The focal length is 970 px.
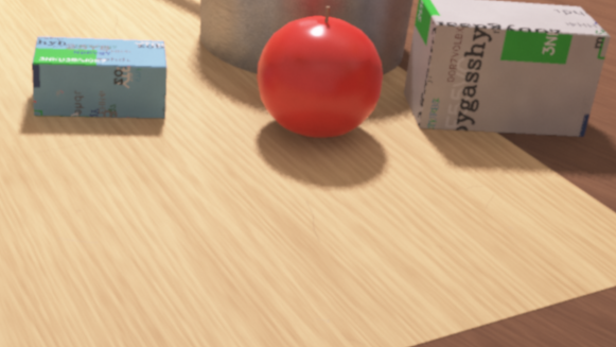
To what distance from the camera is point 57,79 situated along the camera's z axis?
61.3 centimetres

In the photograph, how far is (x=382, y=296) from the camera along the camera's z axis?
0.484 meters

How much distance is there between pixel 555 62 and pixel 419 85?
9.2cm

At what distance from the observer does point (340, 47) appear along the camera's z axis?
59.5 centimetres

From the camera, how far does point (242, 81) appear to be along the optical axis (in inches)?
27.82

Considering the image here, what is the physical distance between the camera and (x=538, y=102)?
0.664 meters

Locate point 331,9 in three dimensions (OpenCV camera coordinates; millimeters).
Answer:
(17, -117, 690)

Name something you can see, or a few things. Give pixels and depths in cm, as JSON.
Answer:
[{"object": "box", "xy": [504, 66], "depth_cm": 64.8}]

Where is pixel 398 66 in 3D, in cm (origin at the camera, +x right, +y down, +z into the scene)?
(7.1, -8.4, 76.4)

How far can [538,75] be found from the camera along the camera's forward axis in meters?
0.654

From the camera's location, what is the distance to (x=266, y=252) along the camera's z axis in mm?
510

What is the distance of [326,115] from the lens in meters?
0.600
